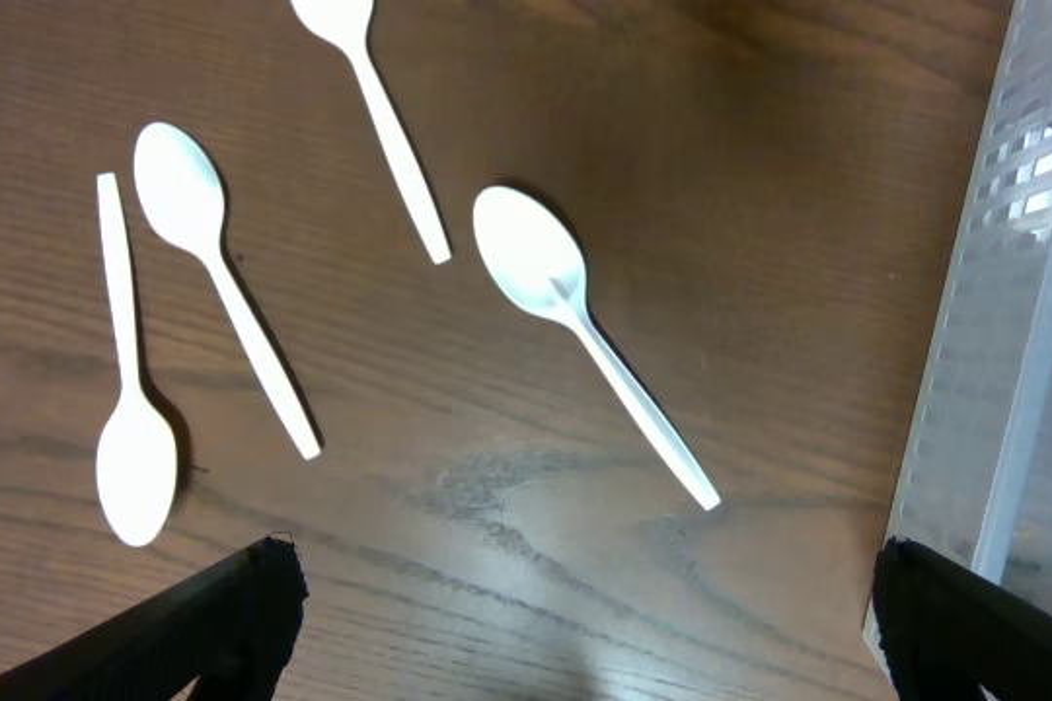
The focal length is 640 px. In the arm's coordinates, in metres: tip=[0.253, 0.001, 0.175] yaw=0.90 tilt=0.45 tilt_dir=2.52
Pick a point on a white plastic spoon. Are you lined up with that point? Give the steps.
White plastic spoon: pixel (137, 450)
Spot straight below the gripper: (590, 423)
Error right in the image ≈ -0.204 m
Error up in the image ≈ -0.015 m
Image right, in the arm's axes = (cos(yaw), sin(yaw)) = (cos(0.90), sin(0.90)) = (0.622, 0.783)
Image up, in the arm's axes = (-sin(yaw), cos(yaw)) = (-0.783, 0.622)
Move = error right × image right + error up × image up = -0.204 × (0.622, 0.783) + (-0.015) × (-0.783, 0.622) = (-0.115, -0.169) m
New position = tip + move = (0.253, 0.001) + (-0.115, -0.169) = (0.138, -0.168) m
Distance to move = √((-0.115)² + (-0.169)²) = 0.204 m
Lined up (within 0.02 m)? 0.204 ≥ 0.02, so no
